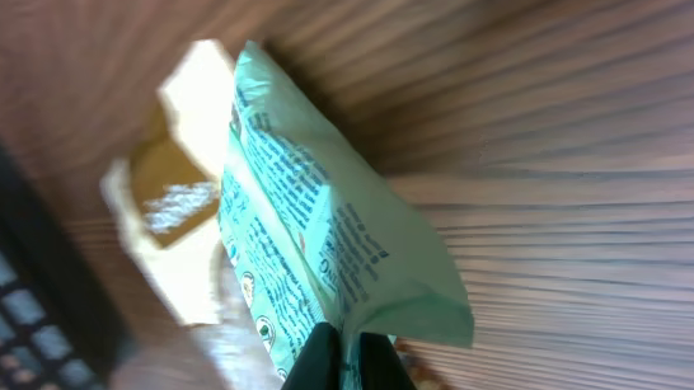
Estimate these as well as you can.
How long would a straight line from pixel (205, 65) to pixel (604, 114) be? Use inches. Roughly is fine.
~6 in.

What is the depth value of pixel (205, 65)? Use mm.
~178 mm.

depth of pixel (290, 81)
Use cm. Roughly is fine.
~15 cm.

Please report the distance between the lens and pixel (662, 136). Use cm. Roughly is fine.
~11 cm.

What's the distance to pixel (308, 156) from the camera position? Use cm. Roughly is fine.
~11 cm.

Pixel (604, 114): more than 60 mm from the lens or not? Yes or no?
Yes.

